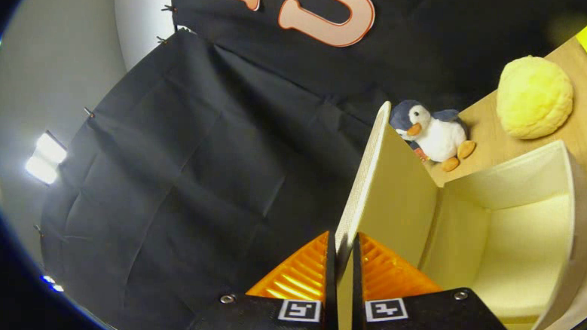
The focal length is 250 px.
How do the spot at (178, 145) and the penguin toy @ (436, 134) compare, which is closer to the camera? Answer: penguin toy @ (436, 134)
How do the spot at (432, 54) and the spot at (162, 56) compare, which is closer to the camera? Answer: spot at (432, 54)
How do the spot at (343, 44) and the spot at (487, 15) compare, which is closer to the camera? Answer: spot at (487, 15)
what is distance of the spot at (249, 279) to the camera
I need it in mm. Roughly is fine. Number only. Answer: 799
Distance of the spot at (247, 260) from the lens, in mm? Roughly is fine. Number only. Answer: 820
I'd like to know the distance between the penguin toy @ (436, 134) and the spot at (487, 15). I need it in mm. Roughly is fine. Number only. Answer: 364
